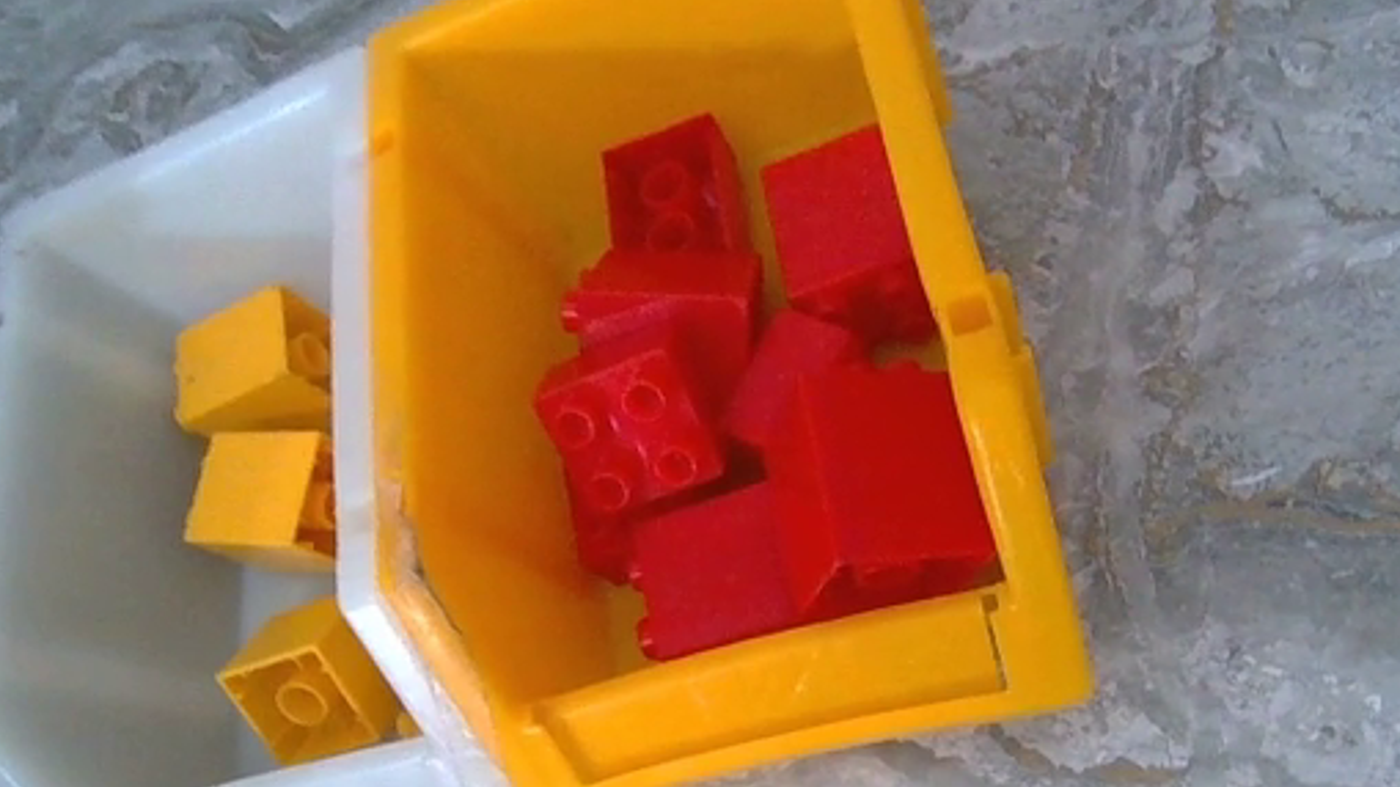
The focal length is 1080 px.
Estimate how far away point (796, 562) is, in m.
0.209
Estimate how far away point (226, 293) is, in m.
0.311
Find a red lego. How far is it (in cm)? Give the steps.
Location: (843, 240)
Edge pixels: (815, 148), (869, 341)
Size in pixels = sqrt((869 - 815)^2 + (341 - 148)^2) = 200 px
Physical size: about 4.6 cm
Depth = focal length * physical size / size in pixels = 1080 * 4.6 / 200 = 24.8 cm
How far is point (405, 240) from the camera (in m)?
0.229
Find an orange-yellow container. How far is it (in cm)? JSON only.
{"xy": [757, 4], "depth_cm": 24.8}
